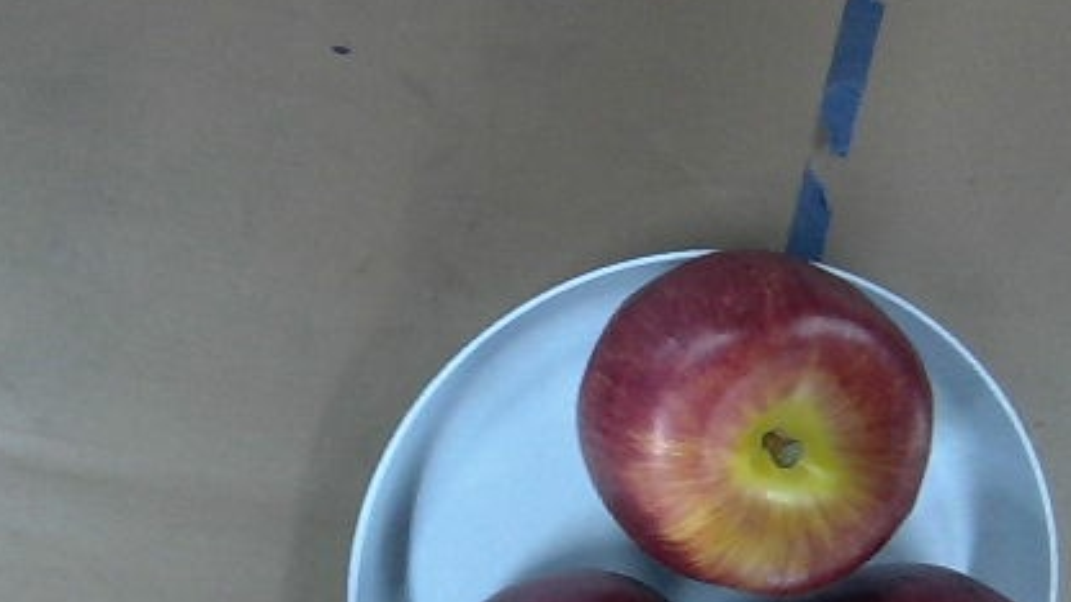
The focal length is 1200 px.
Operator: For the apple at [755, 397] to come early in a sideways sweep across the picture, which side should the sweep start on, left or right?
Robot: right
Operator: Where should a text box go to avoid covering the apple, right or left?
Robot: left
